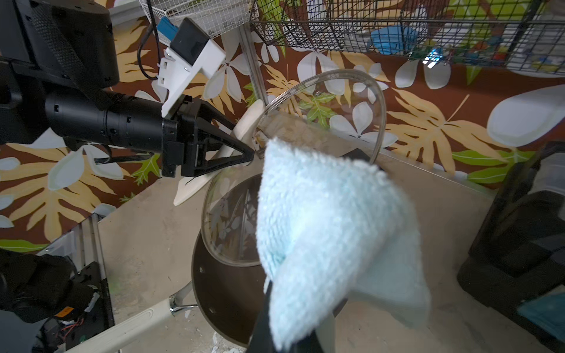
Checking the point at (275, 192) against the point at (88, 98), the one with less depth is the point at (275, 192).
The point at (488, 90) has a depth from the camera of 35.7 cm.
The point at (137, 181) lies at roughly 70.5 cm from the camera.
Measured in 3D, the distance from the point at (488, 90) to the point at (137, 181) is 96.8 cm.
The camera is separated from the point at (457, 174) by 48.1 cm.
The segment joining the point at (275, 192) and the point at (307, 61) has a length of 65.4 cm.
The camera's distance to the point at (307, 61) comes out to 61.8 cm.
